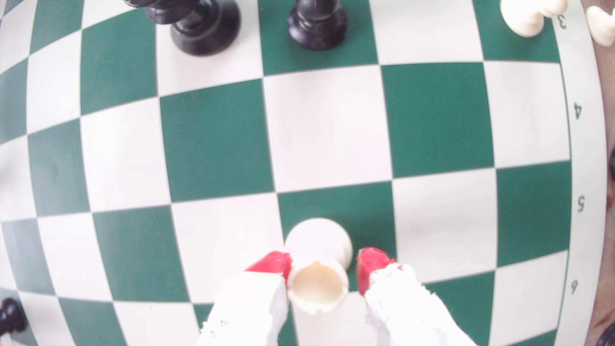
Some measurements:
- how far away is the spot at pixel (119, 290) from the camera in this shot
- 132 millimetres
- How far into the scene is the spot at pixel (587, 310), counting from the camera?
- 132 millimetres
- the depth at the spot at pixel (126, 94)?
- 122 millimetres
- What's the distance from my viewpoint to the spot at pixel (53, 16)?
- 117 millimetres
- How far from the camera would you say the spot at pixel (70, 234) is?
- 129 millimetres
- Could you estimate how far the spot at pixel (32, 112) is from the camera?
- 123 millimetres
